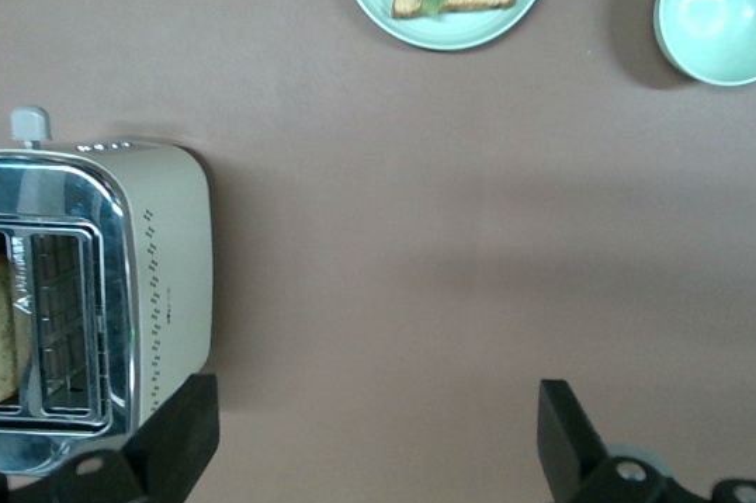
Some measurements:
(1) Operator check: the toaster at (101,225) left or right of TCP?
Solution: Left
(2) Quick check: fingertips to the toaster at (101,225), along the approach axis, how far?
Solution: 0.223 m
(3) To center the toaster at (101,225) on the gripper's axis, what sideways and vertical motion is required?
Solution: Left by 0.212 m, up by 0.027 m
